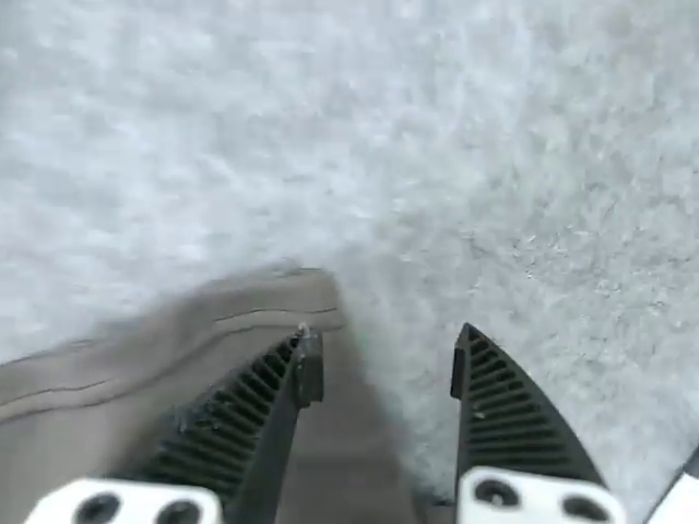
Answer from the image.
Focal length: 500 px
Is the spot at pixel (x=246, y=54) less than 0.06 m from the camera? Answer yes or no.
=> no
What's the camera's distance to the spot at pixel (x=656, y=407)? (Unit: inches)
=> The spot at pixel (x=656, y=407) lies at roughly 7.2 in from the camera.
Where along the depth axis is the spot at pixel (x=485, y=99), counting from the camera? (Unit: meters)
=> The spot at pixel (x=485, y=99) is at a depth of 0.142 m.
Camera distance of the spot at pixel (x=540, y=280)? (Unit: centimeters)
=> In this image, the depth of the spot at pixel (x=540, y=280) is roughly 16.2 cm.
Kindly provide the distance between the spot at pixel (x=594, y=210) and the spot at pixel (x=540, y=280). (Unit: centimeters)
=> In the real scene, the spot at pixel (x=594, y=210) and the spot at pixel (x=540, y=280) are separated by 2.7 cm, point to point.
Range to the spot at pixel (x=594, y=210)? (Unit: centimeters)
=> The distance from the camera to the spot at pixel (x=594, y=210) is 15.7 cm.
